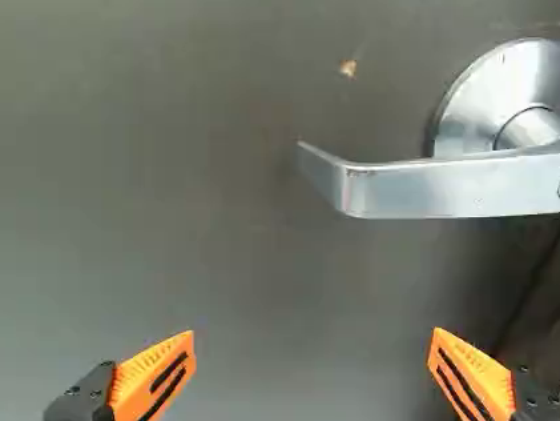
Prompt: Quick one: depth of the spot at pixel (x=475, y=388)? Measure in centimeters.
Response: ~11.8 centimeters

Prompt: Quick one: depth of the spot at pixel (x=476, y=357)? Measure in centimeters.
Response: ~13.0 centimeters

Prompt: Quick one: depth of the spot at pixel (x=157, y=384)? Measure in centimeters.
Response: ~14.0 centimeters

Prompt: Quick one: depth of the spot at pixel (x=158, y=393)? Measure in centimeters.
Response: ~14.3 centimeters

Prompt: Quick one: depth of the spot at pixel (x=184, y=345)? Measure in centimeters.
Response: ~16.4 centimeters

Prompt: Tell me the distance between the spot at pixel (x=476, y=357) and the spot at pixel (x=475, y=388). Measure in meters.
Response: ~0.016 meters

